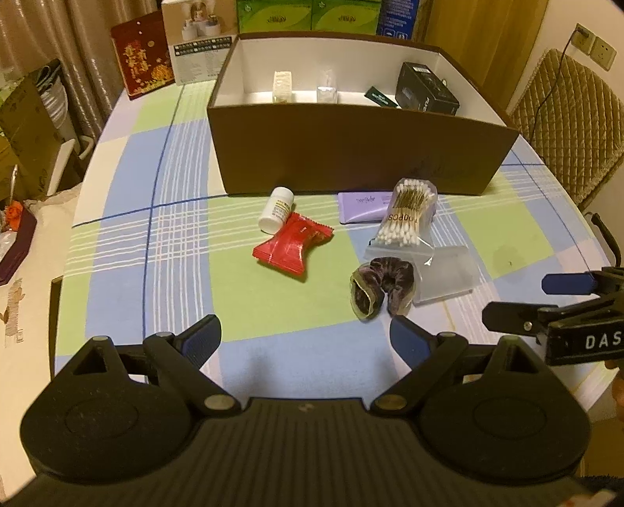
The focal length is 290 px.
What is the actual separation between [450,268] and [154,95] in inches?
22.59

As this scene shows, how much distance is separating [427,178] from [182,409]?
1.113 feet

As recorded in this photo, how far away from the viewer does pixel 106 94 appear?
1.059m

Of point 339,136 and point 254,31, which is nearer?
point 339,136

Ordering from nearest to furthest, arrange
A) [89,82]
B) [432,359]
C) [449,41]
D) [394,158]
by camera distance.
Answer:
[432,359] < [394,158] < [449,41] < [89,82]

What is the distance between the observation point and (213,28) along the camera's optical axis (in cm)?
37.9

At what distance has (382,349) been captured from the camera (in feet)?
0.801

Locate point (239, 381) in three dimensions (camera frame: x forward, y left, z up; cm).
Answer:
(22.3, 6.0, -10.7)

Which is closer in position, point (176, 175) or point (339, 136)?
point (339, 136)

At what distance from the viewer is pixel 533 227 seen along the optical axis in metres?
0.333

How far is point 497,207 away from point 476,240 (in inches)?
3.37

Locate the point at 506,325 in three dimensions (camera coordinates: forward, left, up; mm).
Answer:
(144, -118, -44)

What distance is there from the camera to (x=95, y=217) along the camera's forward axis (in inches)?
11.75

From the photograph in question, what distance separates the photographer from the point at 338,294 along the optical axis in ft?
0.891

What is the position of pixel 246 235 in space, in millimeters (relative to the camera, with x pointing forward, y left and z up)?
(301, 69, 19)

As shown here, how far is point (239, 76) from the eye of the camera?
386 millimetres

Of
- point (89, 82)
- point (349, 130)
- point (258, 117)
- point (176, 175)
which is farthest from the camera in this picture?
point (89, 82)

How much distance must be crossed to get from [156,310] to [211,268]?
0.070 metres

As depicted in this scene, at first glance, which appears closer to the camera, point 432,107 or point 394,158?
point 394,158

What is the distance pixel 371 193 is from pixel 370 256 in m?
0.079

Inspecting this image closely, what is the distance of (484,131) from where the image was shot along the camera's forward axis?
0.839 ft

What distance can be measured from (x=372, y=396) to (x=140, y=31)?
62.3 cm

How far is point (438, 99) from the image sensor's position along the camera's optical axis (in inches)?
13.17
